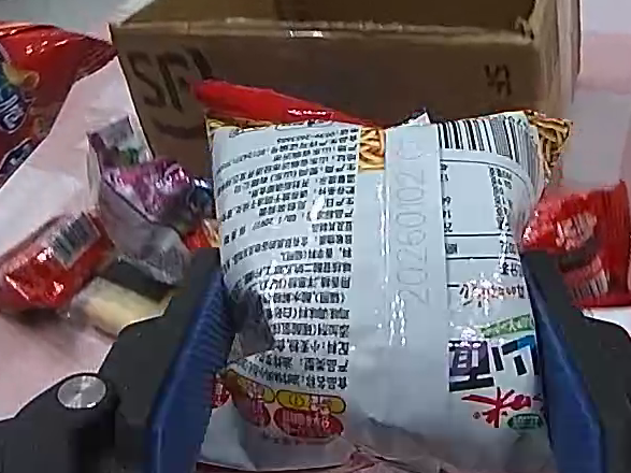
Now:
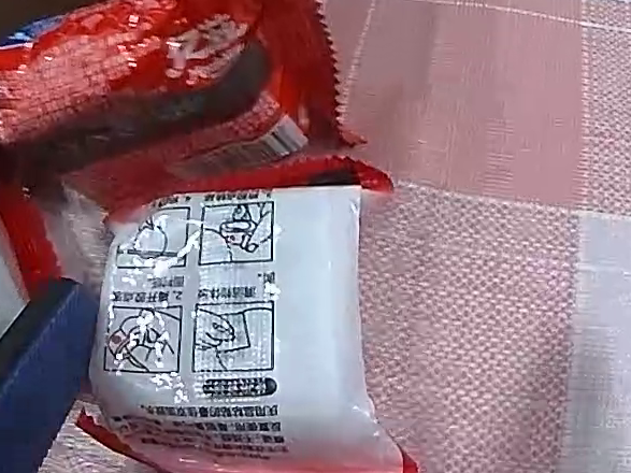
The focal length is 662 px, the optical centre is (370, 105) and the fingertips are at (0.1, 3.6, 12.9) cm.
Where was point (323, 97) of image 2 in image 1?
[620, 262]
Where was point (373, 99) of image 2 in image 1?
out of view
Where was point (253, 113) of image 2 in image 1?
[589, 268]
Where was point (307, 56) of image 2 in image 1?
[618, 239]
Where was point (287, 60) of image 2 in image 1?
[609, 241]
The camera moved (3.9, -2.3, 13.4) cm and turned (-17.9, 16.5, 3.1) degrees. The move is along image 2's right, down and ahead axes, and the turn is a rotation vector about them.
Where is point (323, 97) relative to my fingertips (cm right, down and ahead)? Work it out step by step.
In image 1: (620, 262)
Lens distortion: too large to triangulate
Depth ≈ 15.6 cm
Right of the camera = (x - centre x) × depth / focal length = (323 - 370) × 15.6 / 662 = -1.1 cm
Down from the camera = (y - centre y) × depth / focal length = (97 - 105) × 15.6 / 662 = -0.2 cm
From the fingertips = (right, down, depth) - fingertips = (-1.1, -0.2, 15.6) - (0.1, 3.6, 12.9) = (-1.2, -3.8, 2.7) cm
Would closing now pinch that exact spot? no
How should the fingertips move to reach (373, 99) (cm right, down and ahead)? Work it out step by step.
In image 1: out of view, so can't triangulate
Depth ≈ 18.8 cm
Right of the camera = (x - centre x) × depth / focal length = (373 - 370) × 18.8 / 662 = 0.1 cm
Down from the camera = (y - centre y) × depth / focal length = (99 - 105) × 18.8 / 662 = -0.2 cm
From the fingertips = (right, down, depth) - fingertips = (0.1, -0.2, 18.8) - (0.1, 3.6, 12.9) = (0.0, -3.8, 5.9) cm
Would closing now pinch that exact spot? no
